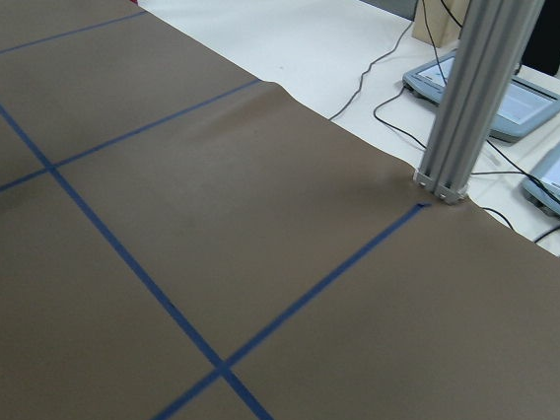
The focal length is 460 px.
(1) distance from camera to the spot at pixel 314,60? [mm] Tell me briefly.
Solution: Close to 1136 mm.
(2) For this image, determine the depth of the spot at pixel 72,272. [mm] Tell me briefly.
Solution: I'd estimate 526 mm.
(3) Estimate the real-world distance between the spot at pixel 554,274 and the spot at pixel 69,203. [mm] Tell me briefly.
Solution: I get 617 mm.
(4) How far would I have to move to get from the spot at pixel 356,333 to the spot at pixel 314,60 in a straight line? [mm] Tell me briefly.
Solution: approx 826 mm
(5) Quick check: how far is the spot at pixel 72,272 from the spot at pixel 312,410? [mm] Tell me briefly.
Solution: Looks like 308 mm.
(6) I need to know: is the spot at pixel 25,148 over 300 mm from the camera?
Solution: yes
(7) The spot at pixel 312,410 — depth? [mm] Tell me briefly.
Solution: It's 426 mm away.
(8) Can you tell how far the spot at pixel 554,274 is from the camera? [mm] Tell me briefly.
Solution: Close to 546 mm.
